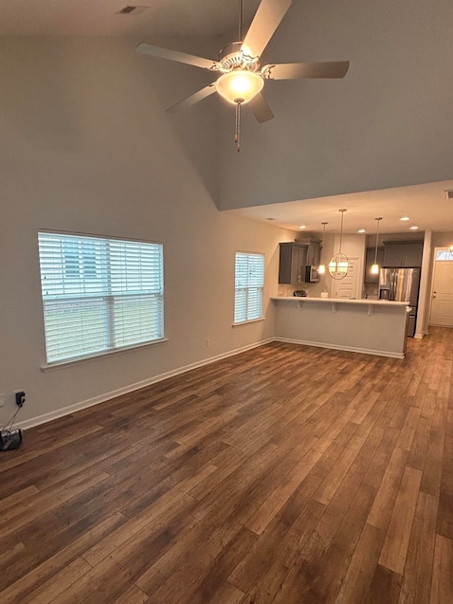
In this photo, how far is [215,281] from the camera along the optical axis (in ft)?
18.7

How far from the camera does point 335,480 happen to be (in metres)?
2.51

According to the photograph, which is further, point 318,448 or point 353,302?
point 353,302

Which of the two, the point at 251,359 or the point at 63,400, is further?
the point at 251,359

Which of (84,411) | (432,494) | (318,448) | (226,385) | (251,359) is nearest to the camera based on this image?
(432,494)

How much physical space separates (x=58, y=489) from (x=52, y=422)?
1219 millimetres

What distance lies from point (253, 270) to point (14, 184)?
4.66 m

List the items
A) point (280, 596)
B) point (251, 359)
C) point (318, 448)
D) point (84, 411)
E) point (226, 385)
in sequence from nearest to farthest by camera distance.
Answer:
point (280, 596)
point (318, 448)
point (84, 411)
point (226, 385)
point (251, 359)

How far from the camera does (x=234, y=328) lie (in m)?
6.32

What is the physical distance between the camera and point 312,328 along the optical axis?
7.30m

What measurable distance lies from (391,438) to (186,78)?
5.21 meters

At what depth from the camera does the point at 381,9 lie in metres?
4.04

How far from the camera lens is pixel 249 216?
626 centimetres

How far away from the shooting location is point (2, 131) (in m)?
2.93

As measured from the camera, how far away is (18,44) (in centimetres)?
301

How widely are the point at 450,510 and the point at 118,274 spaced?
387 centimetres

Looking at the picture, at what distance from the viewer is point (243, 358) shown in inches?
238

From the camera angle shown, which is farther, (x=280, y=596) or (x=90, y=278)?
(x=90, y=278)

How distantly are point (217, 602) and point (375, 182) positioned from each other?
4.39 m

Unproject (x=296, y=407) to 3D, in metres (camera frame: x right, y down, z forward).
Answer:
(0.83, 1.28, 3.89)

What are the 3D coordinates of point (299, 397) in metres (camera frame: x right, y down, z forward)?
(0.94, 1.25, 4.18)

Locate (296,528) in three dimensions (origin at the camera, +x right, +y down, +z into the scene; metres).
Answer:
(0.44, 1.45, 2.01)

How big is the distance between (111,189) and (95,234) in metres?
0.60
